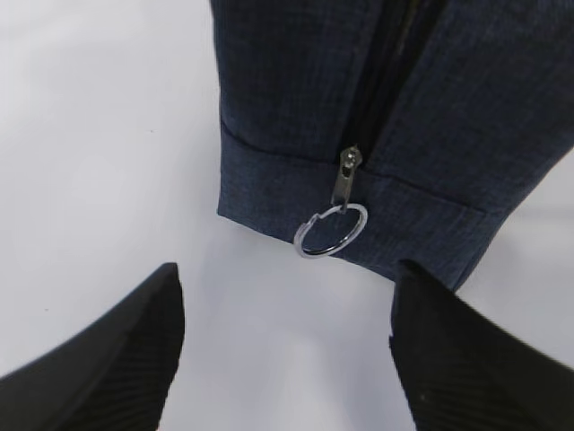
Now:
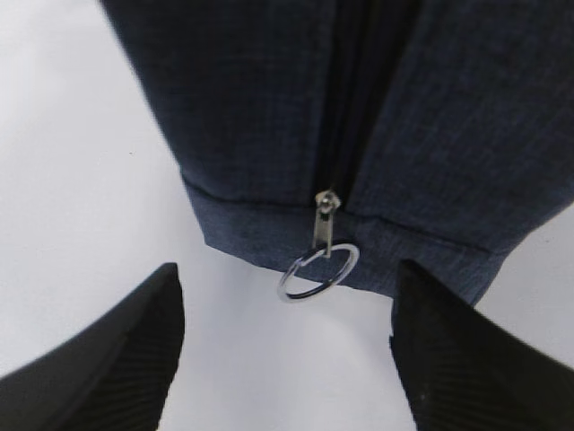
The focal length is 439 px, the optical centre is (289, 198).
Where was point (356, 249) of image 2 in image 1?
[366, 212]
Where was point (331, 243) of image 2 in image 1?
[348, 200]
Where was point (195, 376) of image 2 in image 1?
[198, 336]
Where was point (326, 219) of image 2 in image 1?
[347, 175]
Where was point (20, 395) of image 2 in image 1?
on the gripper
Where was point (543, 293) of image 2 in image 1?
[522, 281]
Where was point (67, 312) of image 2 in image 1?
[77, 270]
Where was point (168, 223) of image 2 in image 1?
[180, 196]
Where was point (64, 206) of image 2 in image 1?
[80, 174]
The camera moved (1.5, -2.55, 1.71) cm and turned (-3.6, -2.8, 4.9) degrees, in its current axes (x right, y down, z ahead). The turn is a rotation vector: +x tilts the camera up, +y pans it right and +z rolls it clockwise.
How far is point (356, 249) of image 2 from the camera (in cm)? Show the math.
Match in image 1: (366, 212)
Lens distortion: small
With the camera's turn undone = (366, 212) rotated by (3.6, 2.8, -4.9) degrees = (388, 177)
Disparity in y = 177 − 249 = -72 px
Pixels from centre = 177 − 198 = -21 px
Depth = (focal length × move down − pixels from centre × move ahead) ÷ disparity = (439 × (-2.55) − (-21) × 1.71) ÷ (-72) = (-1119.45 − (-35.91)) ÷ (-72) = -1083.54 ÷ (-72) = 15.0 cm
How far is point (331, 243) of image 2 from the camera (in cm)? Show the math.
Match in image 1: (348, 200)
Lens distortion: small
With the camera's turn undone = (348, 200) rotated by (3.6, 2.8, -4.9) degrees = (369, 166)
Disparity in y = 166 − 243 = -77 px
Pixels from centre = 166 − 198 = -32 px
Depth = (focal length × move down − pixels from centre × move ahead) ÷ disparity = (439 × (-2.55) − (-32) × 1.71) ÷ (-77) = (-1119.45 − (-54.72)) ÷ (-77) = -1064.73 ÷ (-77) = 13.8 cm
